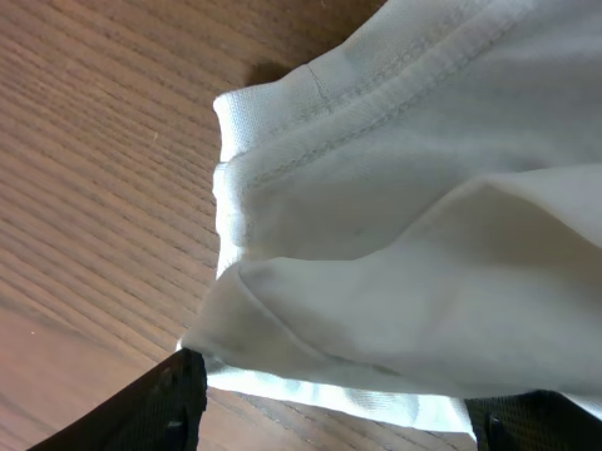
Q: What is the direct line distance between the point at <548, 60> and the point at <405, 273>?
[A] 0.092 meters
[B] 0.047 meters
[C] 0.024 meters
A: B
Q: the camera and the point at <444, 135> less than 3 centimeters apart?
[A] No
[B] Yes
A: A
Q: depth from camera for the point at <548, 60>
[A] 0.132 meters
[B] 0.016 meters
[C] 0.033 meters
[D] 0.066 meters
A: D
